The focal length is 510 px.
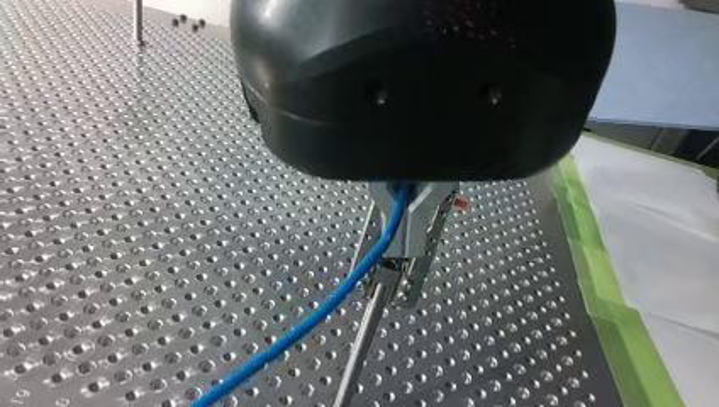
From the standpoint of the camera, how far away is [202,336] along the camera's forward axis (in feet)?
1.051

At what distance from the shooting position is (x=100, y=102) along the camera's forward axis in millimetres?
526

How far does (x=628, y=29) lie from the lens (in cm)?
100.8

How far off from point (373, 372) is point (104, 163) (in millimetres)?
294

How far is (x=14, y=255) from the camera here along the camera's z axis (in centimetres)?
33.7

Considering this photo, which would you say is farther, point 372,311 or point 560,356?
point 560,356

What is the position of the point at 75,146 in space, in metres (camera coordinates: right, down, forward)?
(-0.253, -0.064, 0.453)

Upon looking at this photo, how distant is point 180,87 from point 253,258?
307mm

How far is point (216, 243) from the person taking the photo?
39.3 cm

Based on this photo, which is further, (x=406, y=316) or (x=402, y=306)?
(x=406, y=316)

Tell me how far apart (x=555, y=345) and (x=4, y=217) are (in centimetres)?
40.9

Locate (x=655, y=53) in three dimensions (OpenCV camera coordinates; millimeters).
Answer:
(535, -306, 953)

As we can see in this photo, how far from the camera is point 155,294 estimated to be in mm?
338

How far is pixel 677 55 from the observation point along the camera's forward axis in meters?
0.950

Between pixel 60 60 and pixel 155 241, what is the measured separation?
13.39 inches

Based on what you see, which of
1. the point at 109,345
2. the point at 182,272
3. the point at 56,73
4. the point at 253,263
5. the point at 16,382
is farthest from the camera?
the point at 56,73

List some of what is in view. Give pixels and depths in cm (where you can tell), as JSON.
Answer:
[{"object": "blue cable", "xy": [323, 314]}, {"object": "plain post", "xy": [362, 356], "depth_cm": 25.2}]

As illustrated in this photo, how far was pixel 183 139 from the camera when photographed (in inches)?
19.92
